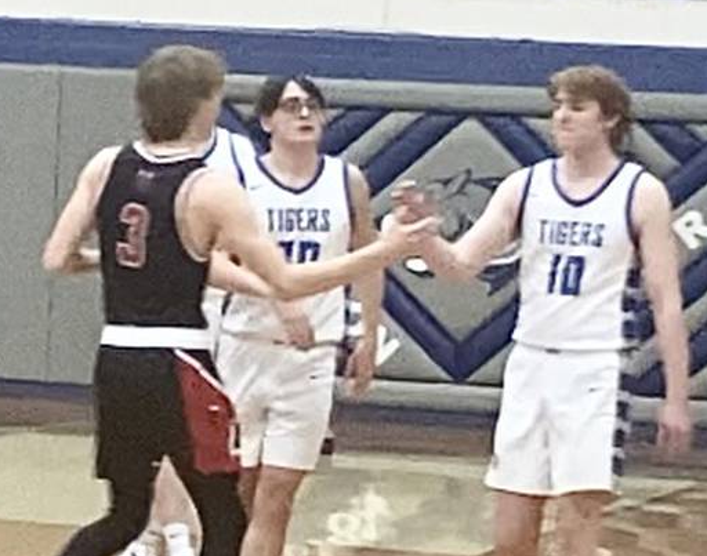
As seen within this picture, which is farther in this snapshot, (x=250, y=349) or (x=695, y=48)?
(x=695, y=48)

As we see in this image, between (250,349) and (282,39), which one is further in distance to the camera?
(282,39)

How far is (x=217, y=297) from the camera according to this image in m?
7.15

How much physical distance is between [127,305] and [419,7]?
26.7 ft

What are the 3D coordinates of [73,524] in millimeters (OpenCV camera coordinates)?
(-1096, 969, 9151)

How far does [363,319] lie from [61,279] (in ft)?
22.3

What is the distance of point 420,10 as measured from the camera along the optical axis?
13.6 metres

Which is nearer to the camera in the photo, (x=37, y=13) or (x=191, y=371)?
(x=191, y=371)

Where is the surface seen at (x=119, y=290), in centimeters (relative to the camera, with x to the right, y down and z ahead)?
(-56, 3, 563)

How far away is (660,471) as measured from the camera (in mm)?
12267

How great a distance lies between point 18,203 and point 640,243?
794 centimetres

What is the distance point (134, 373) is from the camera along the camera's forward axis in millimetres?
5571

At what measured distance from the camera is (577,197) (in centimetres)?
614

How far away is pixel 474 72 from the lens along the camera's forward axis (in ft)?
43.7

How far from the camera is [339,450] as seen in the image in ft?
40.8

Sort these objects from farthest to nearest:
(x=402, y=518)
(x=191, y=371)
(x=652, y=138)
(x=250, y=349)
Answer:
(x=652, y=138)
(x=402, y=518)
(x=250, y=349)
(x=191, y=371)

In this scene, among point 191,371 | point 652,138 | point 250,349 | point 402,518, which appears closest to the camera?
point 191,371

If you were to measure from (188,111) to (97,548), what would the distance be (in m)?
1.10

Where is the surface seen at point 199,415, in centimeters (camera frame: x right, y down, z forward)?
(-36, 33, 554)

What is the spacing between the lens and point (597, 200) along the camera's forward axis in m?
6.12

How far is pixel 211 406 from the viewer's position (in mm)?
5547

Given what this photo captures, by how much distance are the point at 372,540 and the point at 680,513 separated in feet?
6.46

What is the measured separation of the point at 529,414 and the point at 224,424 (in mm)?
908
